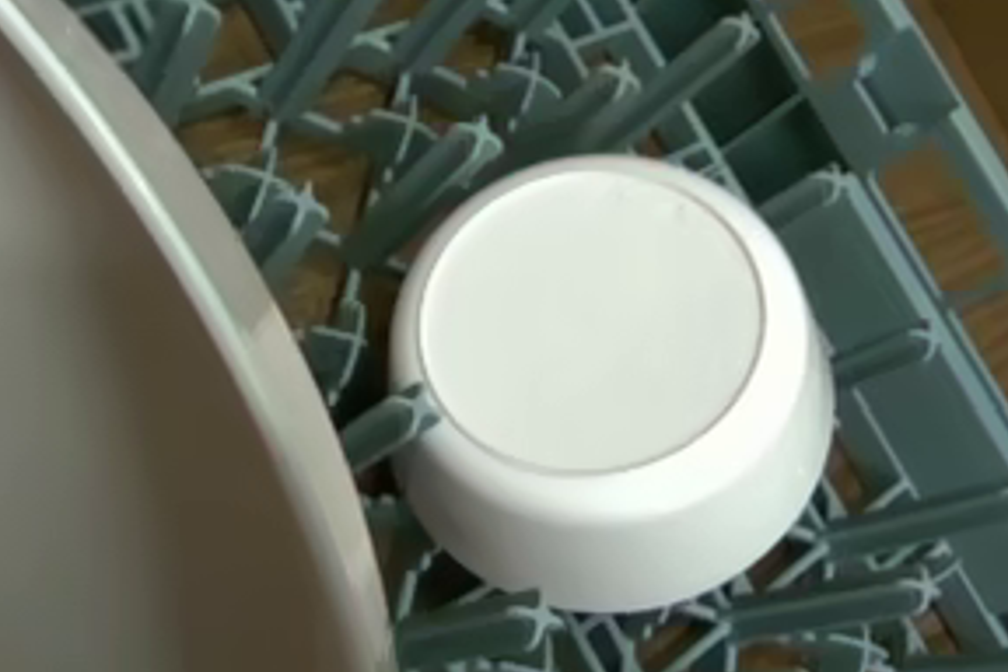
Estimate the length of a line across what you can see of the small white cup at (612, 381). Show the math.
Actual size ≈ 10.9 cm
Edge pixels: (612, 159), (612, 610)
Size in the image = 610 - 159 = 451 px
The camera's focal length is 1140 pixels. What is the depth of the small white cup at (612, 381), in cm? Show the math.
Distance from the camera = focal length × actual size / size in the image = 1140 × 10.9 / 451 = 27.6 cm
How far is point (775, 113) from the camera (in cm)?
37.7
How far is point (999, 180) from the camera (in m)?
0.334
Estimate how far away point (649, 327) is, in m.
0.264
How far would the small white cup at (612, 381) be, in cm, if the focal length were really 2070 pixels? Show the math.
Distance from the camera = focal length × actual size / size in the image = 2070 × 10.9 / 451 = 50.0 cm
